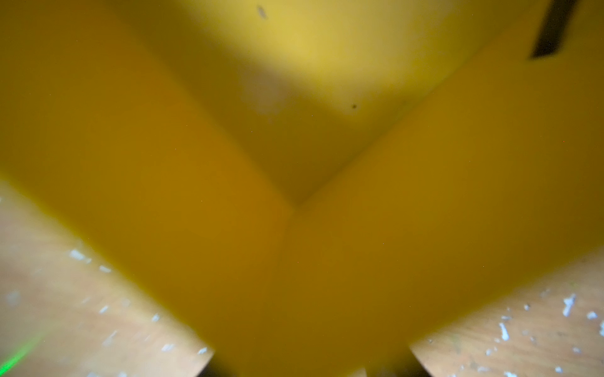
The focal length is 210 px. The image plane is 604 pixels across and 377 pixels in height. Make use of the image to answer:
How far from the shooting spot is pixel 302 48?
2.96 inches

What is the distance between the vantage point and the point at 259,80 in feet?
0.264

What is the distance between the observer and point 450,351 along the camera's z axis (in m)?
0.117

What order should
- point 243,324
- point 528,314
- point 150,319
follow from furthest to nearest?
1. point 150,319
2. point 528,314
3. point 243,324

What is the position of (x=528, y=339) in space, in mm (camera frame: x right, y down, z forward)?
(116, 74, 109)

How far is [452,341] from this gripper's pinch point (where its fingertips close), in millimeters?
86

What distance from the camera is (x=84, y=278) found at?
4.91 inches

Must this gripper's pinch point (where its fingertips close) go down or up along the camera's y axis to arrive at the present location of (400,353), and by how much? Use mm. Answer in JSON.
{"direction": "up", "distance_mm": 18}

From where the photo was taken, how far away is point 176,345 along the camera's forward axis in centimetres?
13.7

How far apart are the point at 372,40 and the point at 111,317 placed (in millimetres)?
202

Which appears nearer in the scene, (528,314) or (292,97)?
(292,97)

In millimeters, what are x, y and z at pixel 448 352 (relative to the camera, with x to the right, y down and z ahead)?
(80, 85, 117)

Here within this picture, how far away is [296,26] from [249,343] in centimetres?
10.0

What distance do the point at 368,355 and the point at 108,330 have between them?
17.8 cm

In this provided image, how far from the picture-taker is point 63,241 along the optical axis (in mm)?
117

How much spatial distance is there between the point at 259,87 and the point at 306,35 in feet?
0.078

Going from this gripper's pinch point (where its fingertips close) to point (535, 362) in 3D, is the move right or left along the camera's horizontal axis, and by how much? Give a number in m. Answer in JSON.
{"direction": "right", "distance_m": 0.124}

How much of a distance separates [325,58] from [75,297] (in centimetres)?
19.2

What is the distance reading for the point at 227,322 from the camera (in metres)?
0.064

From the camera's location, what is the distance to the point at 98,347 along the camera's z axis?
145mm

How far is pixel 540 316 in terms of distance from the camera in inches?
4.09

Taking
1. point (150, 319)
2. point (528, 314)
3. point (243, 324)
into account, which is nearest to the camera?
point (243, 324)

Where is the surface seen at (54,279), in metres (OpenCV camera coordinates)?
(-0.151, 0.052, 0.127)

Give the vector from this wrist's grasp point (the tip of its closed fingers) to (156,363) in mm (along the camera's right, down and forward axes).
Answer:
(-102, 63, 50)

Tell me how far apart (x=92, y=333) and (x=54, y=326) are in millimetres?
27

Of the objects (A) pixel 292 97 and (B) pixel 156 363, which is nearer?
(A) pixel 292 97

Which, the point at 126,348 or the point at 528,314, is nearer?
the point at 528,314
